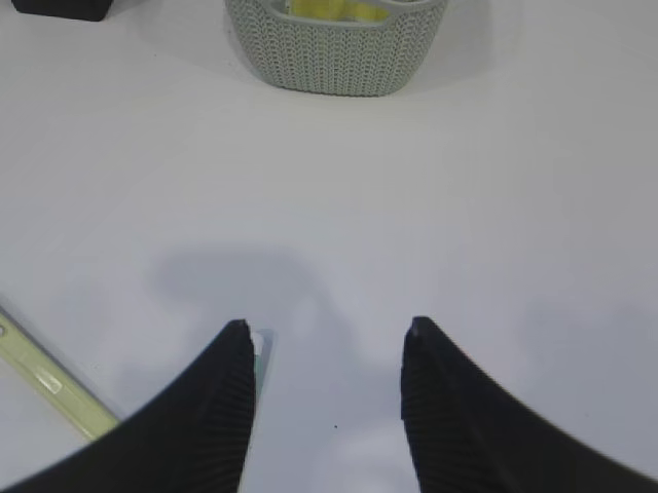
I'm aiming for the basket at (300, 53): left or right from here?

Left

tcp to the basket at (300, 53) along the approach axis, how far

Around 10.0 in

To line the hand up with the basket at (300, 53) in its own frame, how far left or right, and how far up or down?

0.5 in to the left and 1.5 in up

